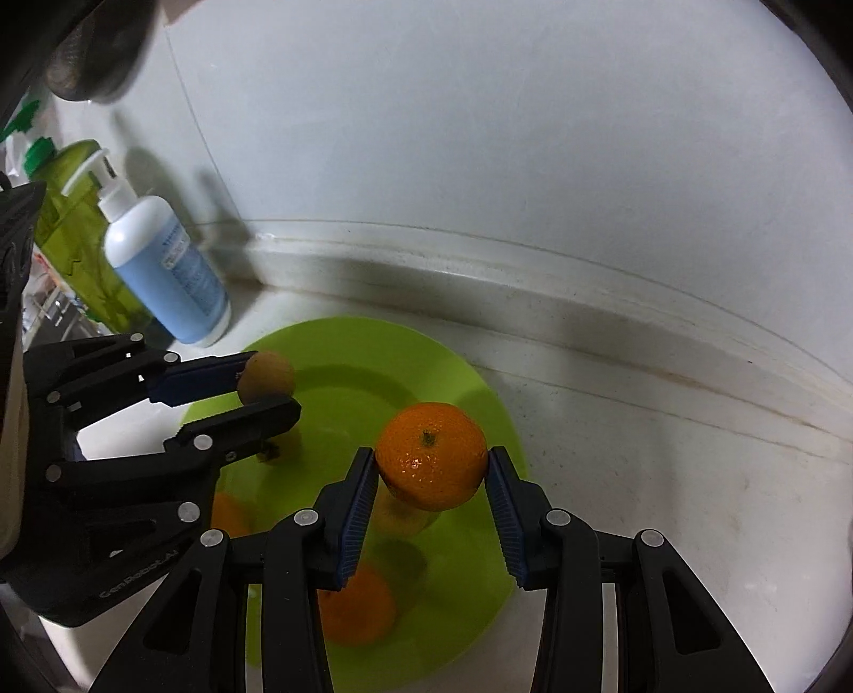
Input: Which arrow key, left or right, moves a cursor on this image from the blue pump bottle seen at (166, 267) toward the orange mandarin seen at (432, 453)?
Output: Right.
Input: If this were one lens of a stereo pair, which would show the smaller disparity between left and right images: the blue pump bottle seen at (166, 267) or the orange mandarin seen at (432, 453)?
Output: The blue pump bottle.
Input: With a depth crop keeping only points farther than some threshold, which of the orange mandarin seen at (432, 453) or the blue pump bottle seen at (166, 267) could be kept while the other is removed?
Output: The blue pump bottle.
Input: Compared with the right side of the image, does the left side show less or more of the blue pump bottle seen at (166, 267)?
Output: More.
